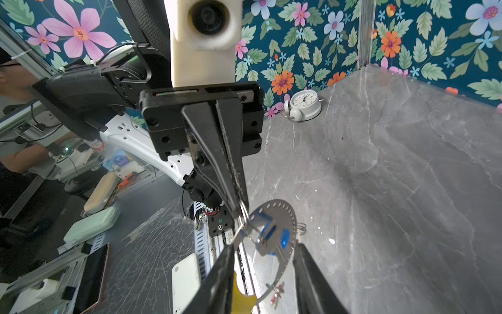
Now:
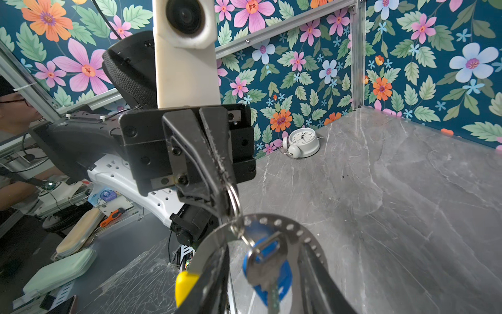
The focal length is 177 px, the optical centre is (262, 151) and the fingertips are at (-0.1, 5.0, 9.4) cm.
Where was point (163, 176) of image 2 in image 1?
[180, 148]
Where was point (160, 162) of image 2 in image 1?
[178, 139]
